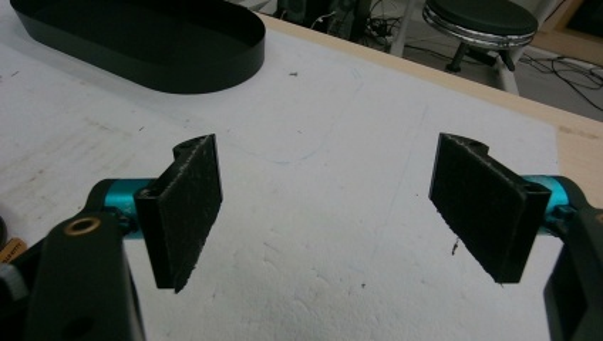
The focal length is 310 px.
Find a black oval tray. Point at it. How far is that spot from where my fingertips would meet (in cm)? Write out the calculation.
Where the fingertips would meet: pixel (325, 188), depth ~ 11.2 cm
Black oval tray: pixel (182, 46), depth ~ 35.1 cm
Ahead = object depth - fingertip depth = 35.1 - 11.2 = 23.9 cm
Right of the fingertips ~ -14.4 cm
Down from the fingertips ~ -14.8 cm
Total distance = sqrt(ahead**2 + right**2 + down**2) = sqrt(23.9**2 + (-14.4)**2 + (-14.8)**2) = 31.6 cm
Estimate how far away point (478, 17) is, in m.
0.826
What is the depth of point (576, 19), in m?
1.755
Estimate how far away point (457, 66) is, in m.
1.034
